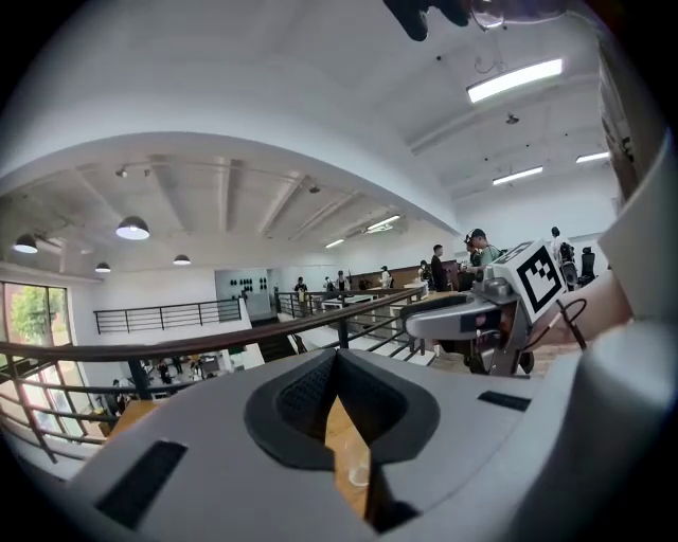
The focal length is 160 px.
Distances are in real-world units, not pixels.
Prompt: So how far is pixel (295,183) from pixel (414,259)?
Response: 3.92 metres

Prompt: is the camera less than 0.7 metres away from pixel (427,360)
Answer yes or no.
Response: no

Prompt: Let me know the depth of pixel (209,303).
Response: 4.34 metres

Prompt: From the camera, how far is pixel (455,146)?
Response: 2.12 metres

